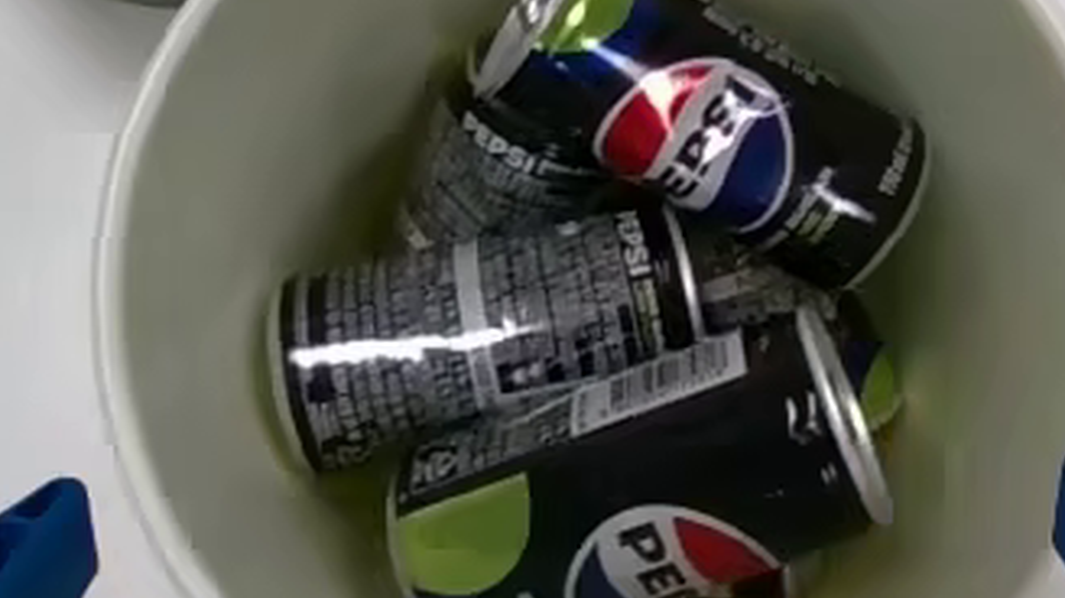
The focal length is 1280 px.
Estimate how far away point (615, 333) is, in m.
0.31
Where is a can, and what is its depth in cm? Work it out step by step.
Location: (709, 469)
Edges: (399, 584), (859, 415)
Apparent size = √((859 − 399)² + (584 − 415)²) = 490 px
Actual size ≈ 10.9 cm
Depth = focal length × actual size ÷ apparent size = 1280 × 10.9 ÷ 490 = 28.5 cm
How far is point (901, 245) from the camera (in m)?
0.35
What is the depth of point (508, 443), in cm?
29.1
